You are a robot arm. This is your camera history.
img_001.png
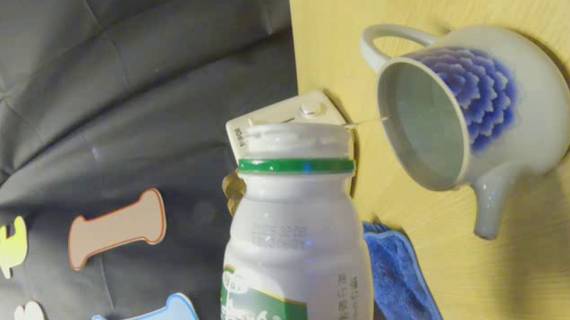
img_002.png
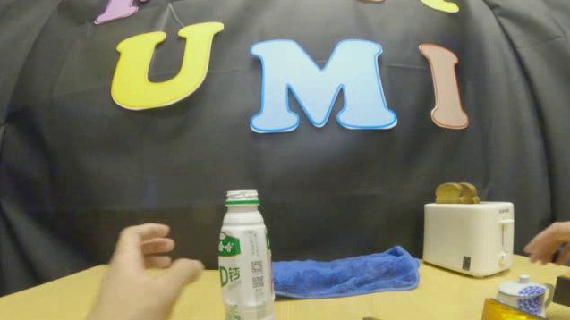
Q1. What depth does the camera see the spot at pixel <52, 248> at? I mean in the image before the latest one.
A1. 57.4 cm

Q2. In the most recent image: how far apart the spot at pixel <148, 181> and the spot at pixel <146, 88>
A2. 31.9 cm

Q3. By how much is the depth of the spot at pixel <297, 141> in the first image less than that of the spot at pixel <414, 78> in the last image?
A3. 64.5 cm

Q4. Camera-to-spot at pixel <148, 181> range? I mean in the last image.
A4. 70.5 cm

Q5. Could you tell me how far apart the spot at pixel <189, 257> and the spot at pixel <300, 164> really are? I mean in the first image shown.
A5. 53.8 cm

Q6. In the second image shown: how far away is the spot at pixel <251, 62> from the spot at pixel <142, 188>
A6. 49.1 cm

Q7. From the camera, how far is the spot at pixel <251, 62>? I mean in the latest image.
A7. 75.9 cm

